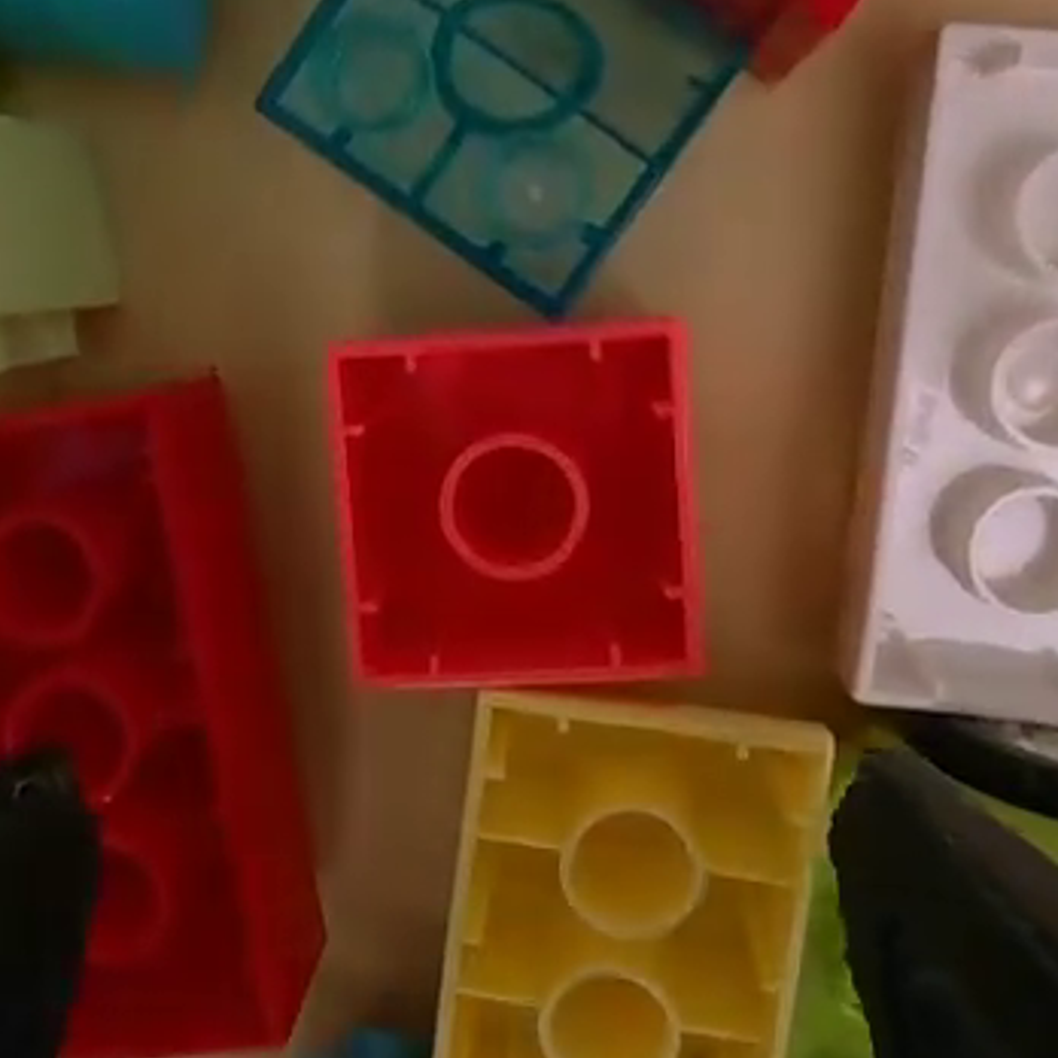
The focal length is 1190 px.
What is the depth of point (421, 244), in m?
0.130
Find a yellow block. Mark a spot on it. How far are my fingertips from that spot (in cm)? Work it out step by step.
Where the fingertips would meet: at (457, 813), depth ≈ 9.5 cm
Yellow block: at (639, 843), depth ≈ 11.3 cm
Ahead = object depth - fingertip depth = 11.3 - 9.5 = 1.8 cm
Right of the fingertips ≈ 1.8 cm
Down from the fingertips ≈ 1.0 cm
Straight-line distance = √(ahead² + right² + down²) = √(1.8² + 1.8² + 1.0²) = 2.7 cm
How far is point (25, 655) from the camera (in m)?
0.116
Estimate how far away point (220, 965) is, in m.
0.114
